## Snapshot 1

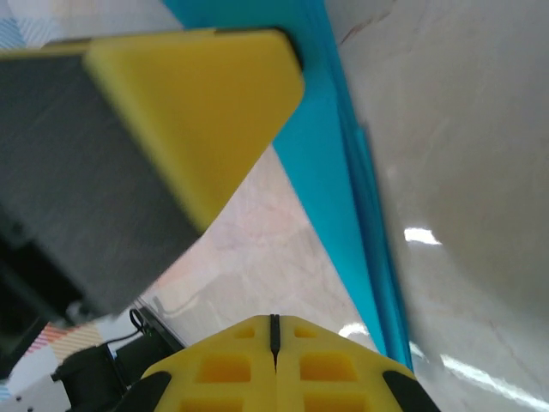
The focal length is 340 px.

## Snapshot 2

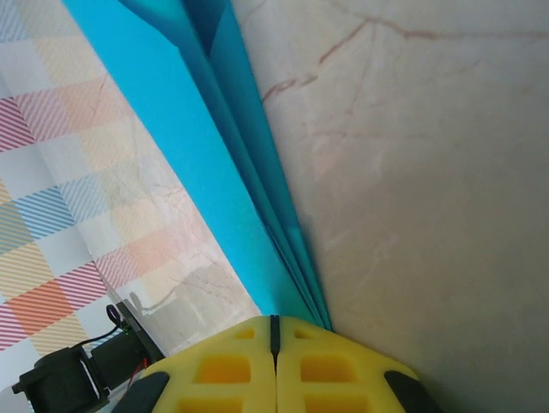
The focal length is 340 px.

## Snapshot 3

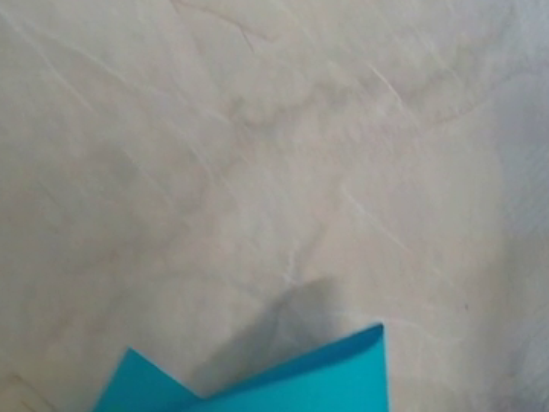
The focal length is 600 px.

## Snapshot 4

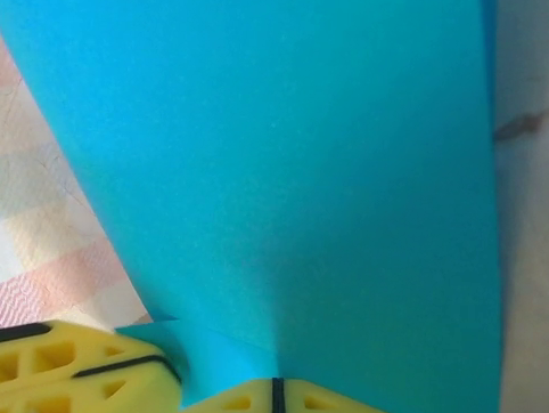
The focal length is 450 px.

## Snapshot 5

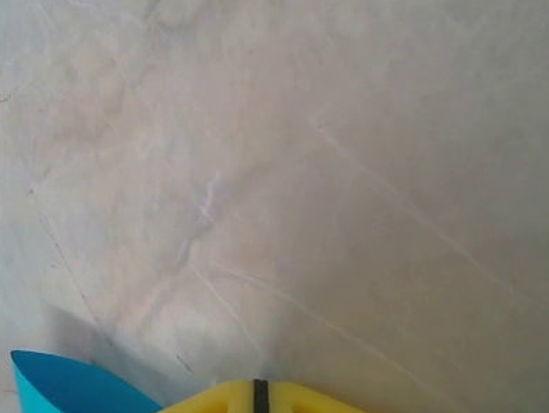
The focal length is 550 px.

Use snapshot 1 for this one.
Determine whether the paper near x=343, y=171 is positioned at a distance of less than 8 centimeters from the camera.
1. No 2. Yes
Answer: 1
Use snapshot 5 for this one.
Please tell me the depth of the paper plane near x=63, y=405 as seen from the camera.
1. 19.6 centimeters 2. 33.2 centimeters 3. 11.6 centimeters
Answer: 3
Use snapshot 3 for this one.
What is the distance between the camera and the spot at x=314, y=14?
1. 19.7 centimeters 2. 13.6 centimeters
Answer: 2
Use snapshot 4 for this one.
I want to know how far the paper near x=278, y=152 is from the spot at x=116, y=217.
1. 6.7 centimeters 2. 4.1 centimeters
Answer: 1
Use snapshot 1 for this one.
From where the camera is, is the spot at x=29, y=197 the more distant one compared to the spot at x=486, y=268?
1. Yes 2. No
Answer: 2
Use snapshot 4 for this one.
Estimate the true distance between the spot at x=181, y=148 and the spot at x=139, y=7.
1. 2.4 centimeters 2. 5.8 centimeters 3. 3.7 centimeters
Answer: 1
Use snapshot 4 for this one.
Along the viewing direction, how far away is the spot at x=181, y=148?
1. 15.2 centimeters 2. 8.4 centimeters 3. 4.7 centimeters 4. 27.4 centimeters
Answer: 2
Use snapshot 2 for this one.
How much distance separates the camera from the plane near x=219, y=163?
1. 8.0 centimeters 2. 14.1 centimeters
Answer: 1
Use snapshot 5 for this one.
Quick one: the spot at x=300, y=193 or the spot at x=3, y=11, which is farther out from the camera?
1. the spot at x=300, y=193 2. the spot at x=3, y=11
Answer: 2
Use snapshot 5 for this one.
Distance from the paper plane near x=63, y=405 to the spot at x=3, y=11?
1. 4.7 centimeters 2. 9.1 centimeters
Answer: 2
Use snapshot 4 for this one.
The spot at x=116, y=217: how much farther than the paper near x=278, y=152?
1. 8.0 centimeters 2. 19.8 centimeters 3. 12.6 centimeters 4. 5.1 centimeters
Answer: 4
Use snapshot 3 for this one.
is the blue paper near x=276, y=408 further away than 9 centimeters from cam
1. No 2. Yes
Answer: 2
